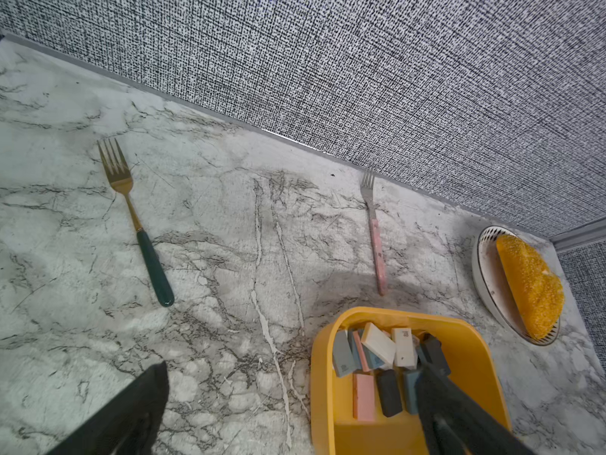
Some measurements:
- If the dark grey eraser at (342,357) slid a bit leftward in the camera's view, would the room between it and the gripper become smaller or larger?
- Smaller
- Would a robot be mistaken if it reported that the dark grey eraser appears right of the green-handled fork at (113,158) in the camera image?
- No
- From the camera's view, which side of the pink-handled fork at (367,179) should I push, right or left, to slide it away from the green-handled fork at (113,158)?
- Left
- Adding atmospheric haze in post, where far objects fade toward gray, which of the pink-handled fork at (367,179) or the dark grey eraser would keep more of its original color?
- The dark grey eraser
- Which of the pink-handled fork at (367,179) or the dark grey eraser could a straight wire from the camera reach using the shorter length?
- The dark grey eraser
